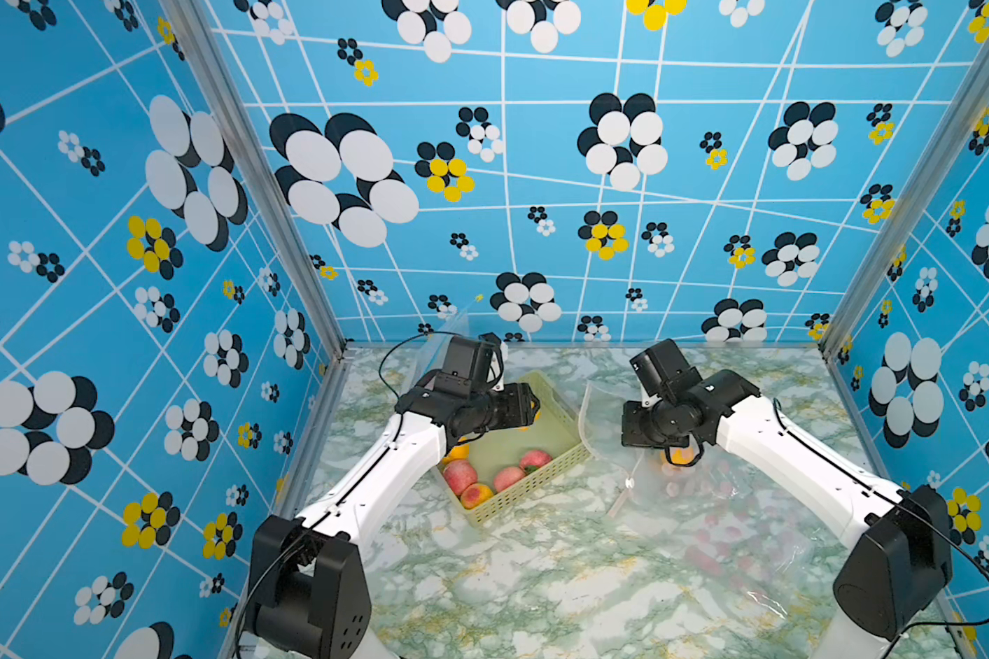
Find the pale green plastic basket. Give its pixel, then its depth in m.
(554, 429), 1.090 m
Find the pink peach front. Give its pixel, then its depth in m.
(510, 475), 0.937 m
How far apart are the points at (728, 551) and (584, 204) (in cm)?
70.1
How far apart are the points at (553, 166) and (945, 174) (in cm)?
68.3
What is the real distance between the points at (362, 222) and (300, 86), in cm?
24.9
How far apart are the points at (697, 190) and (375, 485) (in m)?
0.801
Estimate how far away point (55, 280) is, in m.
0.569
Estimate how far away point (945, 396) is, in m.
0.916
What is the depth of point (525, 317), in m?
1.213
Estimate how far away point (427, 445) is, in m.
0.570
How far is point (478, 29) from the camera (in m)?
0.788
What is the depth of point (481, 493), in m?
0.919
